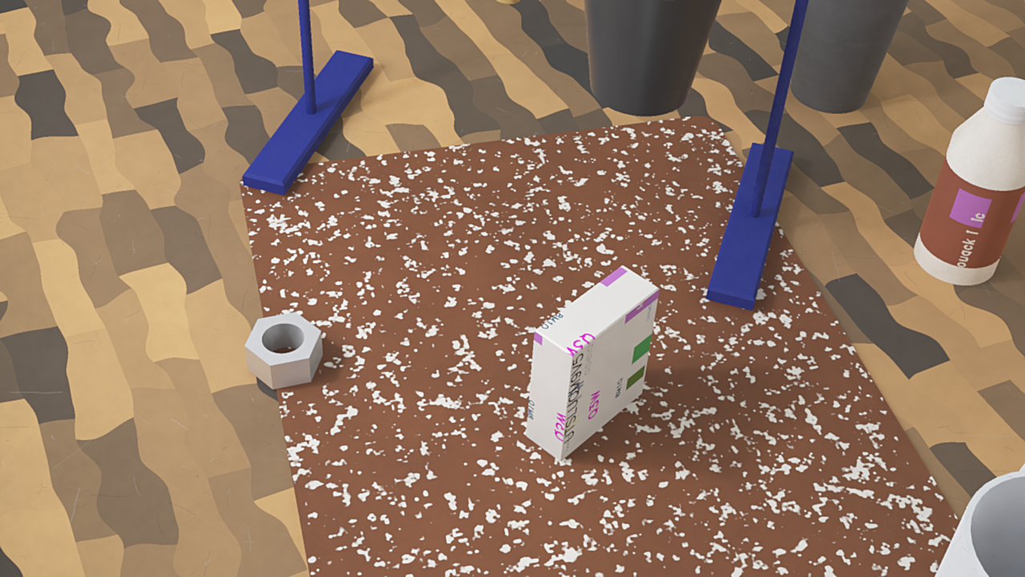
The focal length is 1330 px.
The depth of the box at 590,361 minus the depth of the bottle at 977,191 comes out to -0.111 m.
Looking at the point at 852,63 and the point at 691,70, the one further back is the point at 852,63.
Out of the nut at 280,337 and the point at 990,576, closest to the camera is the point at 990,576.
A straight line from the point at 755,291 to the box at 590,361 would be 0.174 m long.
